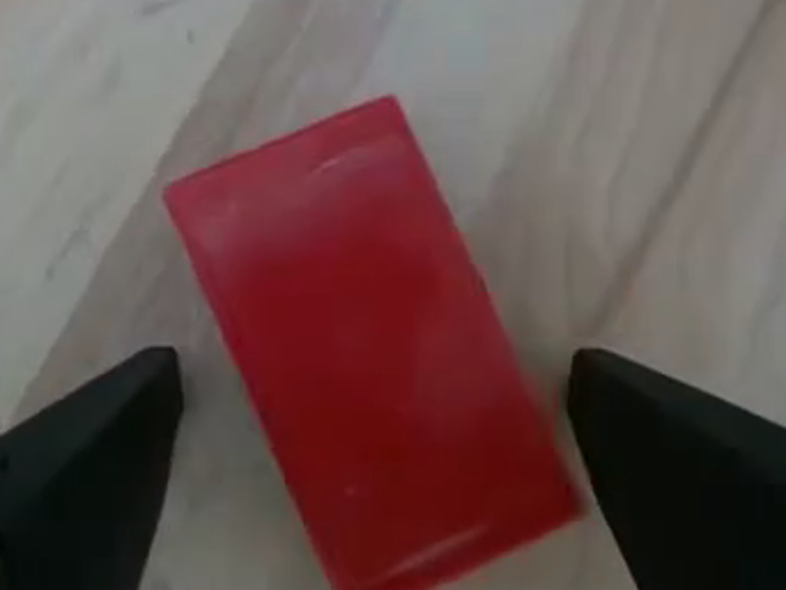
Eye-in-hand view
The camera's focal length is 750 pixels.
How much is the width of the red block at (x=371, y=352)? ~1.3 inches
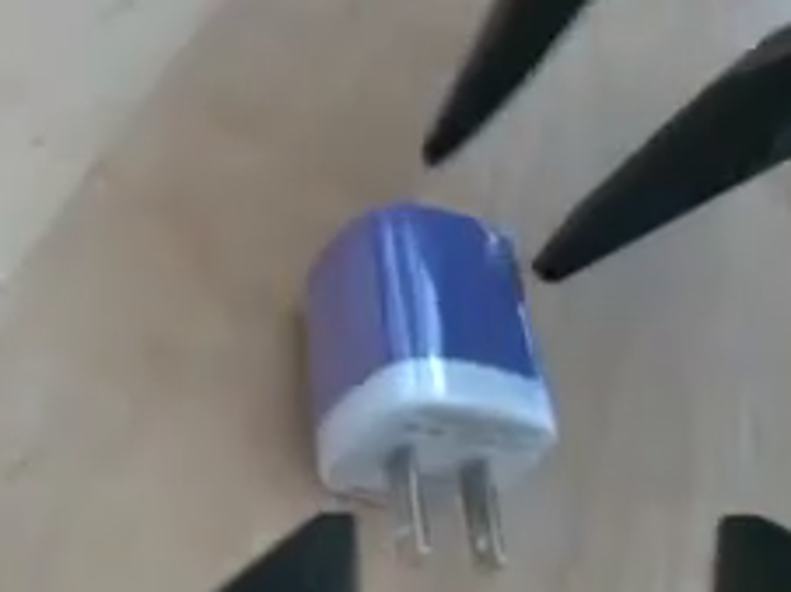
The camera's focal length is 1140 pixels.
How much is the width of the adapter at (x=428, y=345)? ~1.3 inches
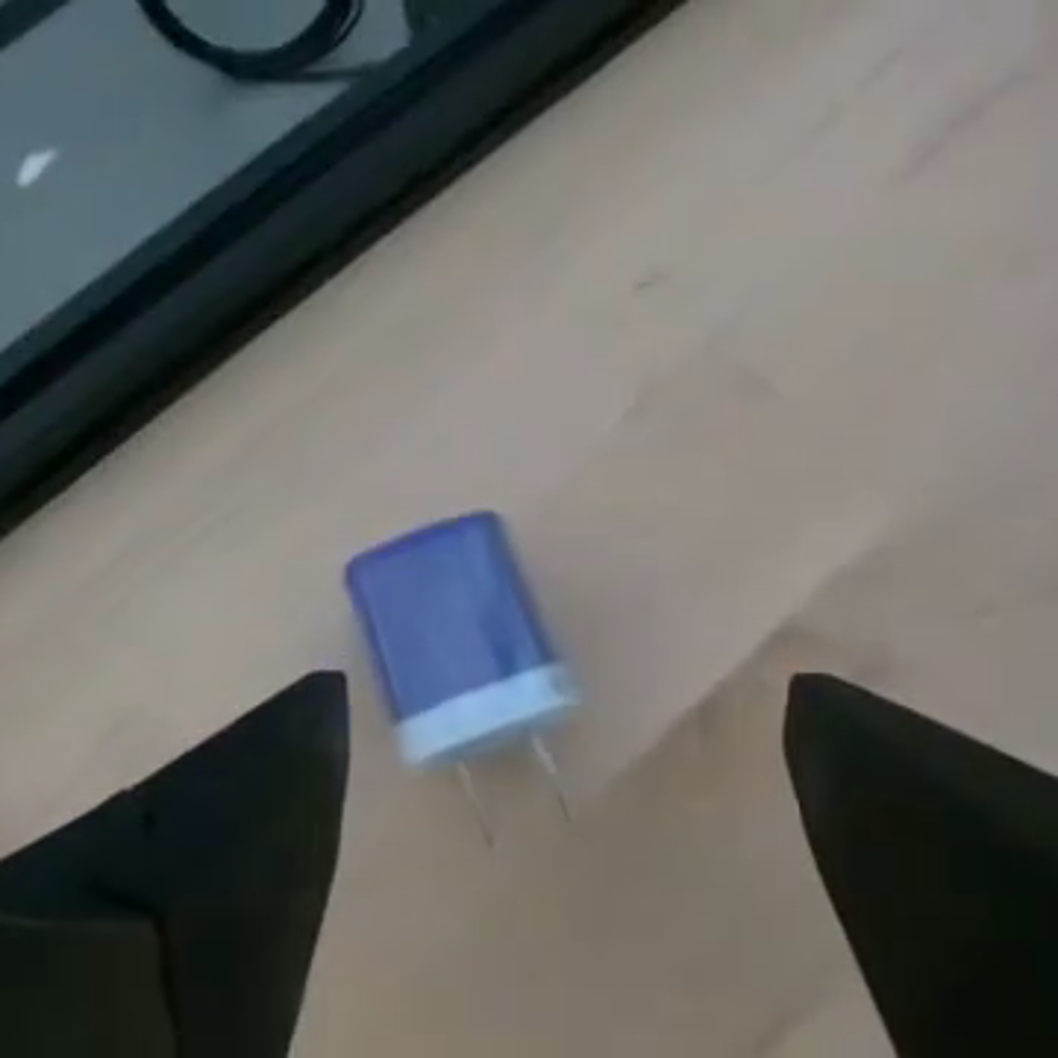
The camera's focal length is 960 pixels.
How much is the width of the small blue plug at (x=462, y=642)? ~1.0 inches
